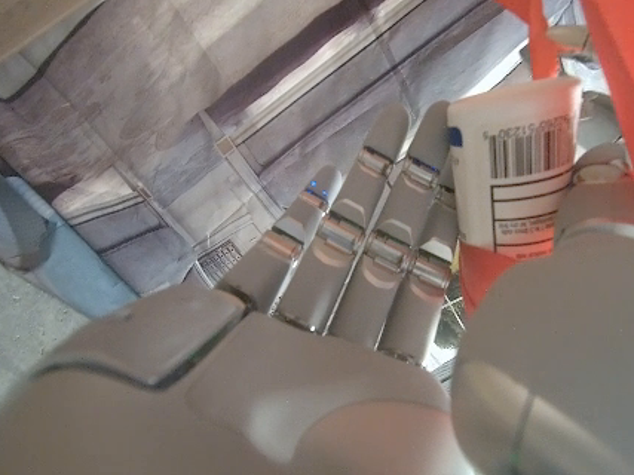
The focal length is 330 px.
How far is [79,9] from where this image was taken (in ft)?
1.733

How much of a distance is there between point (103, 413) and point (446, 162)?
108 millimetres

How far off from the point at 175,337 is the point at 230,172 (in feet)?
1.872

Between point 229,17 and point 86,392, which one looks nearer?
point 86,392

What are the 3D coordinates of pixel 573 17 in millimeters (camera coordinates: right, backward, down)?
(419, -499, -333)

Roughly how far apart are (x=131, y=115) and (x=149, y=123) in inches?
1.10

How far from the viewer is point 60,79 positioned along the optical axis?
0.589 metres

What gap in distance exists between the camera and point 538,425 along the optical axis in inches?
1.53

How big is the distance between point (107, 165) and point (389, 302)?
0.673 meters

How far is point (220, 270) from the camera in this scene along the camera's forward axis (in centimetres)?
70.8

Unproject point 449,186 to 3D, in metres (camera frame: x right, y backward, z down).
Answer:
(0.047, -0.111, -0.016)

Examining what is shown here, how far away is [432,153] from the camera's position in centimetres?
11.2

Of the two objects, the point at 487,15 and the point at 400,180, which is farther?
the point at 487,15

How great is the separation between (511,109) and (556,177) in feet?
0.072

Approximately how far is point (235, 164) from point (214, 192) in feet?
0.212

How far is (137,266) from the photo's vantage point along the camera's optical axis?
26.40 inches

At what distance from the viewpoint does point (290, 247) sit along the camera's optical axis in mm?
109

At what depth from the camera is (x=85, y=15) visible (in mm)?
544

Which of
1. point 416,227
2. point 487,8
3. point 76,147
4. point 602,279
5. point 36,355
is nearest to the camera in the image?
point 602,279

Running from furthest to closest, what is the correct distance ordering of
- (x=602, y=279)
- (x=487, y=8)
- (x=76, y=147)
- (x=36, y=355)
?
(x=76, y=147), (x=36, y=355), (x=487, y=8), (x=602, y=279)

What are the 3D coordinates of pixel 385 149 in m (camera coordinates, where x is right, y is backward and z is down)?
(0.026, -0.121, -0.030)

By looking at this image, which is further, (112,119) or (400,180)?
(112,119)

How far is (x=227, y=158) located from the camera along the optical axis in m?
0.606
